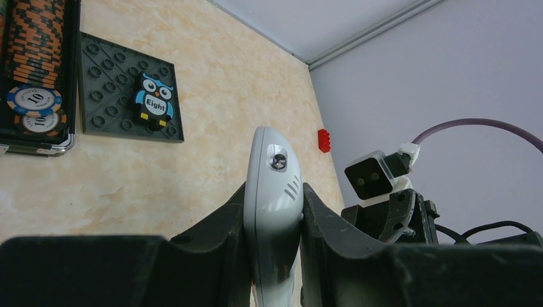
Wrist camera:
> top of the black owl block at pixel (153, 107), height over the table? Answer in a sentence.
Its top is 3.1 cm up.
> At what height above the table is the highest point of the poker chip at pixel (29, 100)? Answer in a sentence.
It reaches 3.0 cm.
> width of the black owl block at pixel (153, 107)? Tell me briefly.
Around 4.8 cm across.
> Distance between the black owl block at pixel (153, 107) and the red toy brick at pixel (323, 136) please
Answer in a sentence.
I'd say 54.0 cm.
